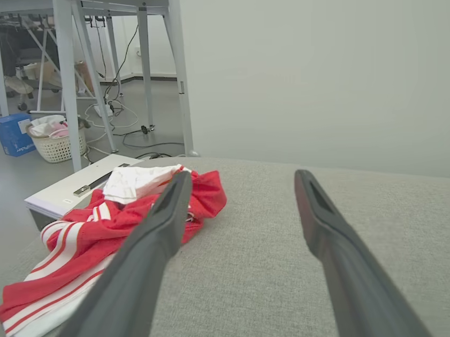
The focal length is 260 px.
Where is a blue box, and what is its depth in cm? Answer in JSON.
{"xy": [9, 125], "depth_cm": 131.7}
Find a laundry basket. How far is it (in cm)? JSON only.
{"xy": [52, 146], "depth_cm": 124.9}
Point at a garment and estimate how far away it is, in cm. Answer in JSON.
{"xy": [83, 238], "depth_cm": 23.6}
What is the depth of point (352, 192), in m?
0.384
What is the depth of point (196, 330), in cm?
21.9
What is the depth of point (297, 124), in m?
0.674
